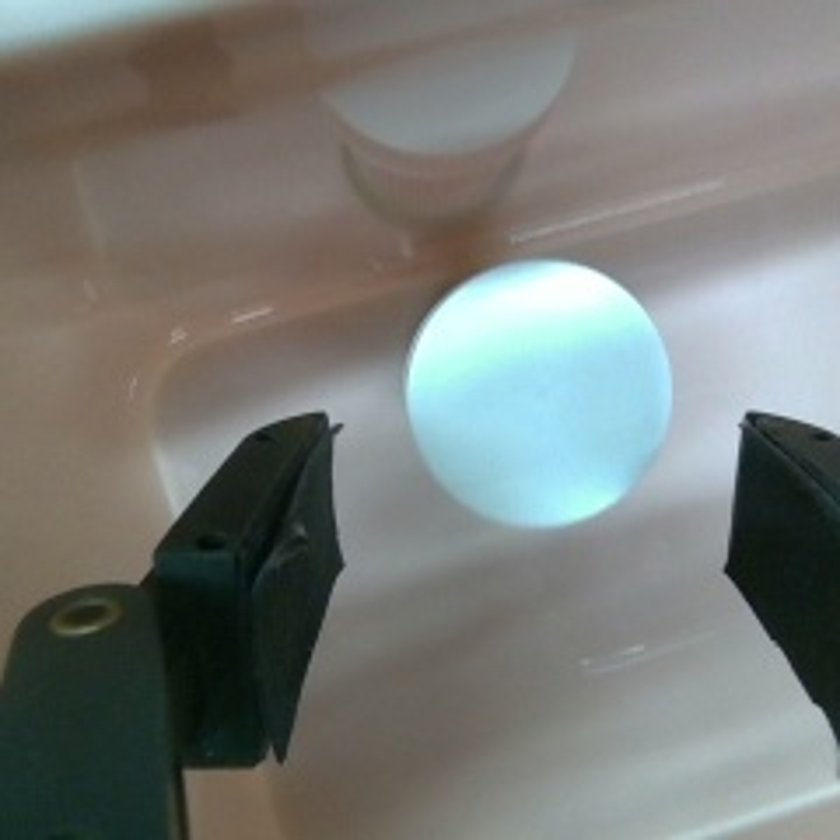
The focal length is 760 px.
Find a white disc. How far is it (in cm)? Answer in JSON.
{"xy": [537, 390], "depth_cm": 11.1}
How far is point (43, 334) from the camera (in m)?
0.156
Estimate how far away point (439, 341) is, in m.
0.109
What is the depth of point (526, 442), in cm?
11.2
